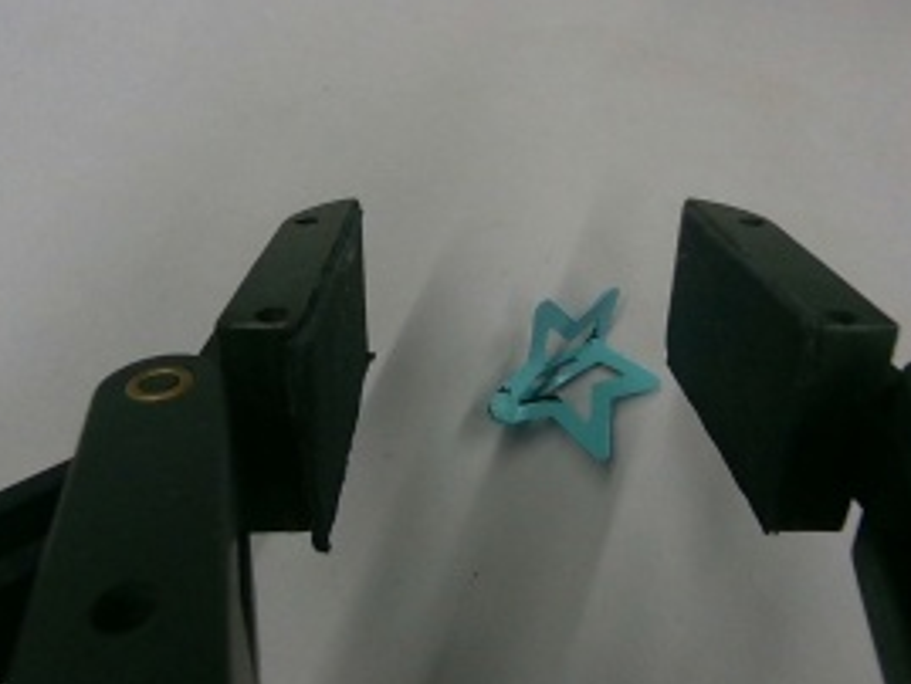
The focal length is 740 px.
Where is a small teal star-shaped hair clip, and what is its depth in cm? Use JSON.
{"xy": [523, 401], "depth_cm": 11.3}
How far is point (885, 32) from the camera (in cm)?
15.6
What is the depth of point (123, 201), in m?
0.124
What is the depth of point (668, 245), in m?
0.130
